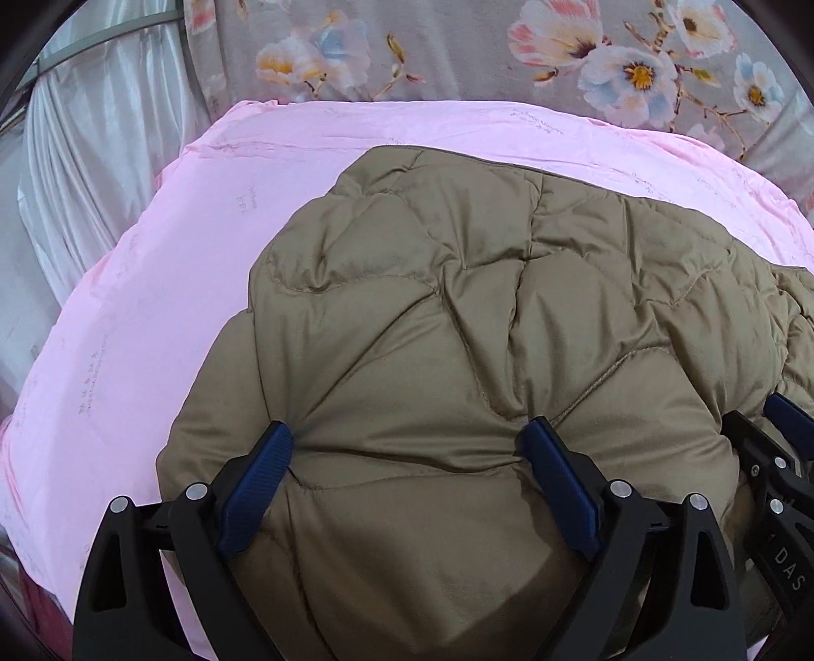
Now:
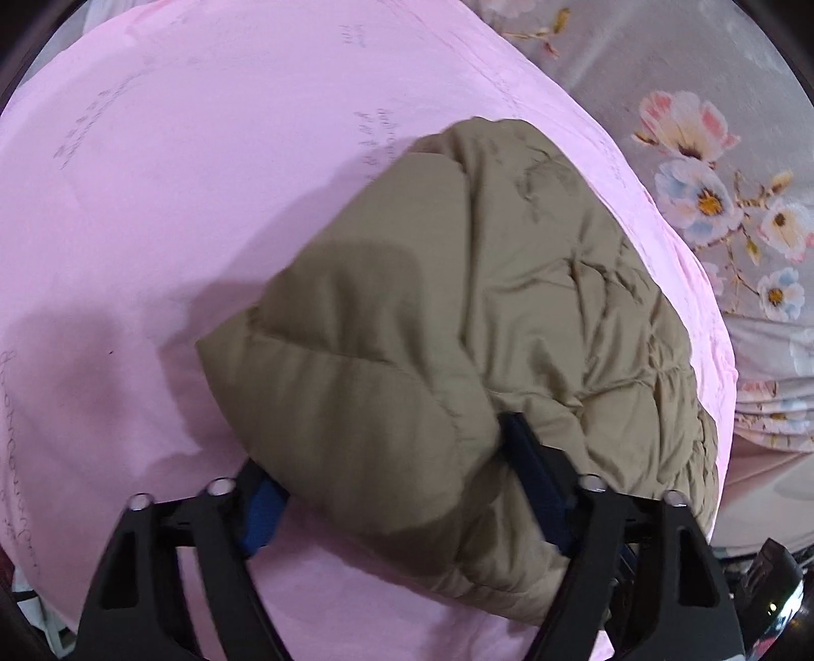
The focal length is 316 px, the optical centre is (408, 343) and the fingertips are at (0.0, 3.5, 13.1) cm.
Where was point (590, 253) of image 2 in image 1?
[486, 246]
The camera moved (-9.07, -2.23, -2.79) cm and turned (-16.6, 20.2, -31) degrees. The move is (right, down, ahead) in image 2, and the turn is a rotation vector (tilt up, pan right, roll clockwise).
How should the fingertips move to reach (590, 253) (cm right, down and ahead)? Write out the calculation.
Match in image 1: (486, 246)
Lens distortion: too large to triangulate
Estimated depth ≈ 15.5 cm
Right of the camera ≈ 10.5 cm
Down from the camera ≈ -5.2 cm
Offset = (right, down, depth) - fingertips = (10.5, -5.2, 15.5) - (0.0, 3.5, 13.1) = (10.5, -8.7, 2.4) cm
Would the fingertips close on that exact spot? no
